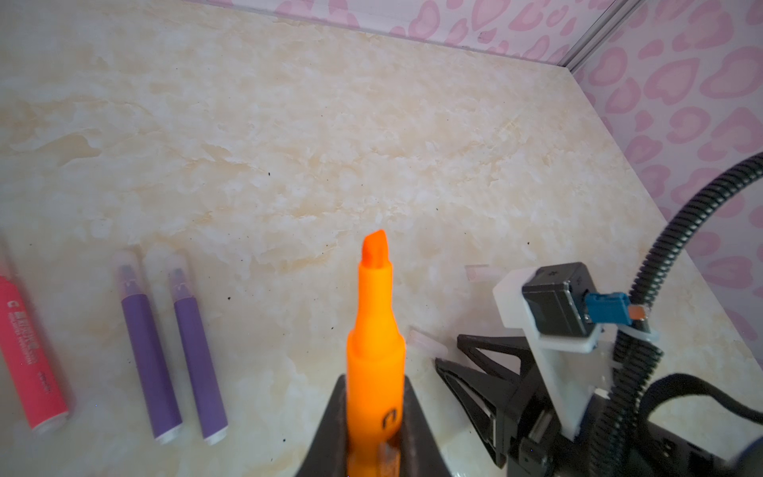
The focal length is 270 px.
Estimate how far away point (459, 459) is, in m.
0.233
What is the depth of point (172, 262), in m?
0.221
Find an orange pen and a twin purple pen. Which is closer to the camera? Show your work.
Orange pen: at (388, 380), depth ≈ 6.4 cm
Twin purple pen: at (165, 418), depth ≈ 17.7 cm
Comparison: 6.4 < 17.7
Answer: orange pen
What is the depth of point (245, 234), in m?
0.252
